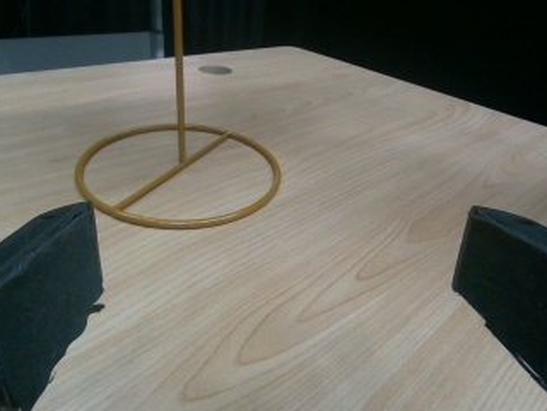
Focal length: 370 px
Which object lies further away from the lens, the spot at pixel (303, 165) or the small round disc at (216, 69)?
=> the small round disc at (216, 69)
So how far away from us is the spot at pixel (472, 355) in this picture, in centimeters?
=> 18.3 centimeters
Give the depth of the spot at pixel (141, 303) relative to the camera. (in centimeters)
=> 18.0 centimeters
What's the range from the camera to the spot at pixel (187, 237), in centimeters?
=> 22.6 centimeters
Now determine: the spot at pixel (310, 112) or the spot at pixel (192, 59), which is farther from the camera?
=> the spot at pixel (192, 59)
